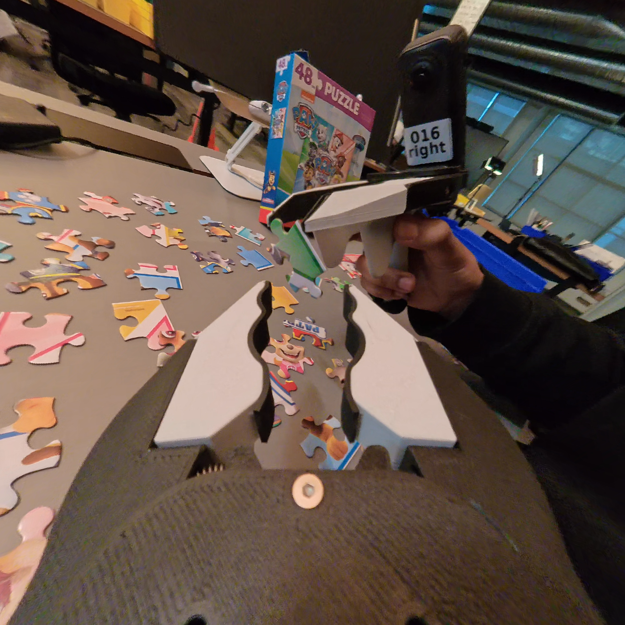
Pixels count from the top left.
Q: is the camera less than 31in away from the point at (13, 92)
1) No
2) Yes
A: 2
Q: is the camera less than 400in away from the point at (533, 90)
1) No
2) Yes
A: 2
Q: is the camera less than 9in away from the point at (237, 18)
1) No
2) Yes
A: 1
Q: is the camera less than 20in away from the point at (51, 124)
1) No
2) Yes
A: 2
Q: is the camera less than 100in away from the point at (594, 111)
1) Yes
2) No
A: 2
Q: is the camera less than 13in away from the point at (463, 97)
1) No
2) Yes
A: 2
